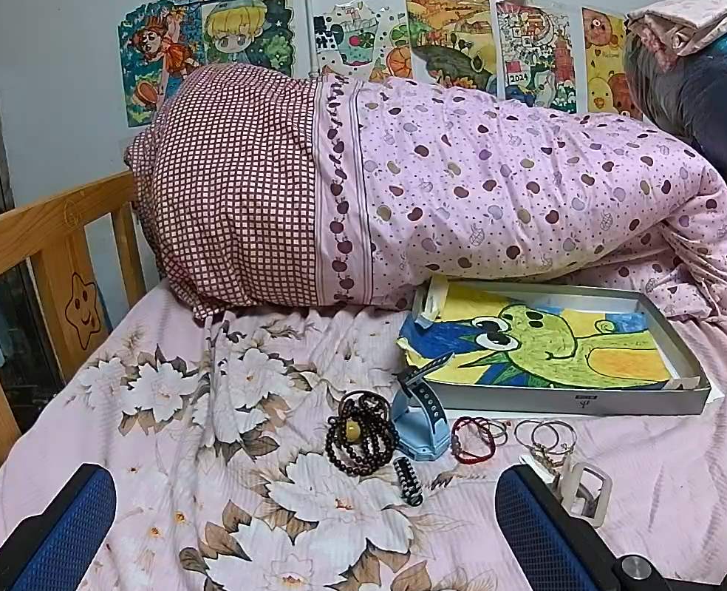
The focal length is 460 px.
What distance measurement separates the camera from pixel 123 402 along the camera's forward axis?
0.415 m

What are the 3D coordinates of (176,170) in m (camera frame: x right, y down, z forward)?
(-0.261, -0.184, 0.594)

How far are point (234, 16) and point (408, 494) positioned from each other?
4.077ft

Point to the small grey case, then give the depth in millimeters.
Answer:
(587, 492), 317 millimeters

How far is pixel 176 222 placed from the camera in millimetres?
581

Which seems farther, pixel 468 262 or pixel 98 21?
pixel 98 21

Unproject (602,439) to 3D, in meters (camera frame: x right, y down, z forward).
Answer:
(0.233, 0.129, 0.376)

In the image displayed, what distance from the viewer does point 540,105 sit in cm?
124.8

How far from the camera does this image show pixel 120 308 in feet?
4.192

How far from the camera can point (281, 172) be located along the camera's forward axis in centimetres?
58.3

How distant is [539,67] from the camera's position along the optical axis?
1205 millimetres

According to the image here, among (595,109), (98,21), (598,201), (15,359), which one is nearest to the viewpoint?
(598,201)

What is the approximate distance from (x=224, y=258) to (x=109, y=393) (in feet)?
0.804

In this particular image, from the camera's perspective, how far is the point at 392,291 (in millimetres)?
615

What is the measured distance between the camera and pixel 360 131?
616 mm

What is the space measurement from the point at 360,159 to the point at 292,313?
0.774 feet

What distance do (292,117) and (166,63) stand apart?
29.55 inches

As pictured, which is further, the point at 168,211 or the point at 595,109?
the point at 595,109
